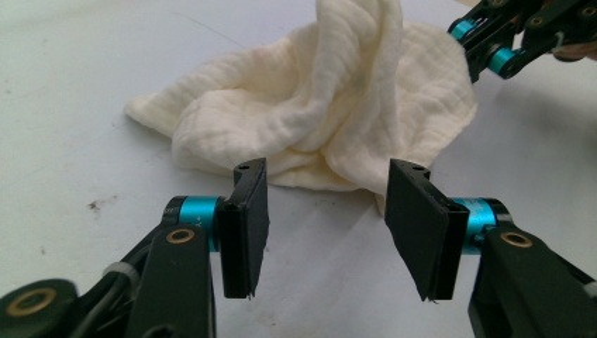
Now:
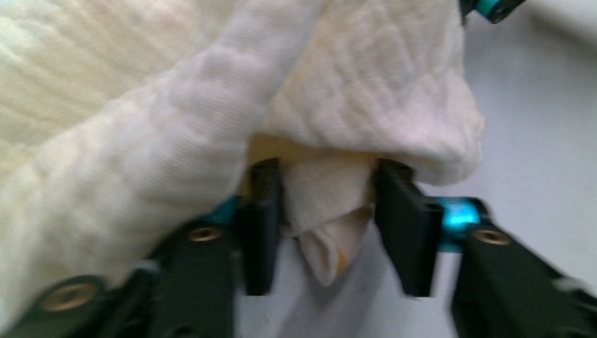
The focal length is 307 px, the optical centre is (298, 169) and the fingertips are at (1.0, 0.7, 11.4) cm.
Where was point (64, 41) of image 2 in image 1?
[237, 74]
